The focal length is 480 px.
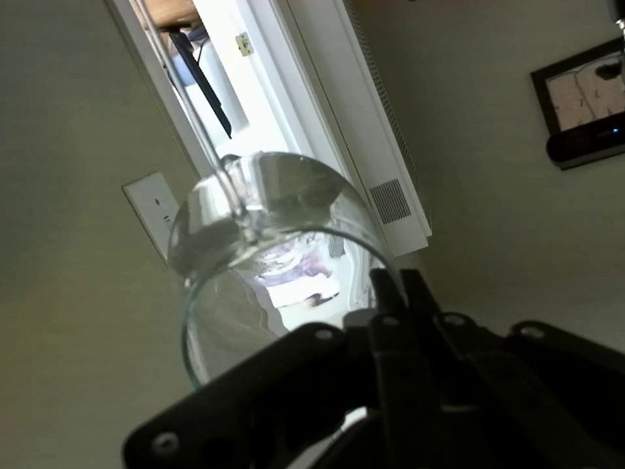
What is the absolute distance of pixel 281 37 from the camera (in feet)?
3.66

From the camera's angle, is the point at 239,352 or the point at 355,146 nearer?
the point at 239,352

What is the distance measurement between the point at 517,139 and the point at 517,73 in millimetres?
227

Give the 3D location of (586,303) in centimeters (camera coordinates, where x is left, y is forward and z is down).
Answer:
(-101.9, 177.7, 25.5)

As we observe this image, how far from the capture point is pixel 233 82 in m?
1.22

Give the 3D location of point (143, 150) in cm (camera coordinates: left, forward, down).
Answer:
(15.5, 43.8, -7.7)

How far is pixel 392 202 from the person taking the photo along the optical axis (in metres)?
1.37

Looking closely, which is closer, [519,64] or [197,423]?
[197,423]

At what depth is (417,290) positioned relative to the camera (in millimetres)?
148

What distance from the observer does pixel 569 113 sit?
1.63m

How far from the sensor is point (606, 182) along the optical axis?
1700mm

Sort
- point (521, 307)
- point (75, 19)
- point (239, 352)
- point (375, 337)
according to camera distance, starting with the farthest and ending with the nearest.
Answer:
point (521, 307), point (75, 19), point (239, 352), point (375, 337)

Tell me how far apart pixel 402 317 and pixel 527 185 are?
1827 mm

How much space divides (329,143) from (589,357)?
3.696 feet

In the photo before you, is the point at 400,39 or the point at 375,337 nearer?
the point at 375,337

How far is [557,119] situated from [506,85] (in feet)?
0.70

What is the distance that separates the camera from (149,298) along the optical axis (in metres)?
0.41

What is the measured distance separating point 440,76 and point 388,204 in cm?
59.7

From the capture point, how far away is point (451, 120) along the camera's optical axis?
1730mm

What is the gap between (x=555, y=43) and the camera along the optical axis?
1.55 meters

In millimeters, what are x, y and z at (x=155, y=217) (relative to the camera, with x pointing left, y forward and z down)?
(142, 432, -16)

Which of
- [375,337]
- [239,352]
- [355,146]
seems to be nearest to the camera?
[375,337]

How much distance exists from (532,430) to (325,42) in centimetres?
121.6
